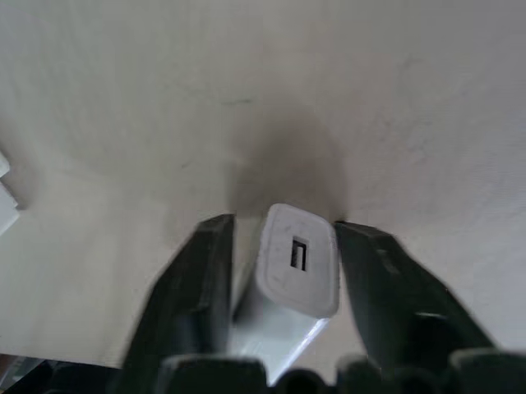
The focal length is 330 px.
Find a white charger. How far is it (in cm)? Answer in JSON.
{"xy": [291, 300], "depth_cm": 8.0}
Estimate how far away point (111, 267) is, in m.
0.142
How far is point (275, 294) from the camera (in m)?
0.080
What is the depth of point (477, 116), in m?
0.081
